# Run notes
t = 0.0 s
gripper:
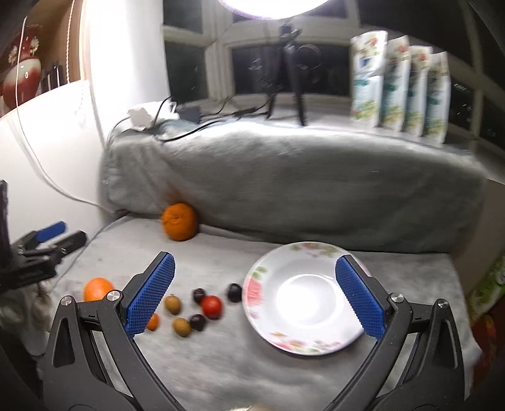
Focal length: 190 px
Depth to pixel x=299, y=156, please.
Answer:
10.0 inches.
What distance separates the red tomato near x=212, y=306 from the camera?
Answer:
9.0 inches.
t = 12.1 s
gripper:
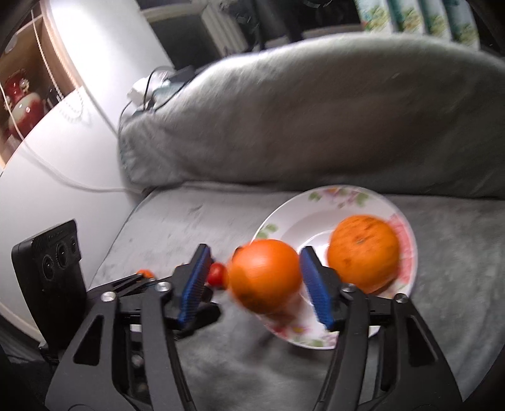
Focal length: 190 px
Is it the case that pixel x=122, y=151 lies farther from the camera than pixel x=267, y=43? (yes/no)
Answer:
No.
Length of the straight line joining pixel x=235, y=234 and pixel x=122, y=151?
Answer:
15.0 inches.
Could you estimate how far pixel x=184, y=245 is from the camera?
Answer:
12.1 inches.
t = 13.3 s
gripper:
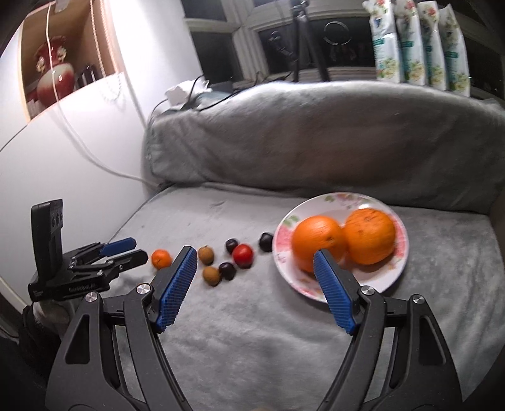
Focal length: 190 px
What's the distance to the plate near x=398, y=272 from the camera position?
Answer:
6.3 inches.
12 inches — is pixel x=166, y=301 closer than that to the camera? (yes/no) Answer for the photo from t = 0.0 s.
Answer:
Yes.
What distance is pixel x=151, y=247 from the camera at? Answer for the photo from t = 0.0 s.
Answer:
13.9 inches.
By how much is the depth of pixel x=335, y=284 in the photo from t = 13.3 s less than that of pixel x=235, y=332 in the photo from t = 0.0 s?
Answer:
5.4 inches.
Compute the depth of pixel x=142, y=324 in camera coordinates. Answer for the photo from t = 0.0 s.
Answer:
2.5 inches.
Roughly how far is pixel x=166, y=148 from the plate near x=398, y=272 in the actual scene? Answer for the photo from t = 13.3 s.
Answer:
21.6 inches.
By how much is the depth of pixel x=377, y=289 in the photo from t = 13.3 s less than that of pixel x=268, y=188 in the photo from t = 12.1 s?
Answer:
6.3 inches.
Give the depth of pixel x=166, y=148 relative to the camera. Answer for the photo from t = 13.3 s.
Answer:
18.7 inches.
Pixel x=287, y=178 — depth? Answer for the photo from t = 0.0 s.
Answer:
10.6 inches.
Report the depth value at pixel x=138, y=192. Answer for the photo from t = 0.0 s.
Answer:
16.1 inches.
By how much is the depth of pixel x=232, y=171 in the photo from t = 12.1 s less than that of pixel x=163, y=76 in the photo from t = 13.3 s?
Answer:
6.9 inches.
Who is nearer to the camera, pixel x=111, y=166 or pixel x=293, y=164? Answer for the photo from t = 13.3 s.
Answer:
Pixel x=293, y=164.
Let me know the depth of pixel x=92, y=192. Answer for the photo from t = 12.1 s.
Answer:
14.9 inches.
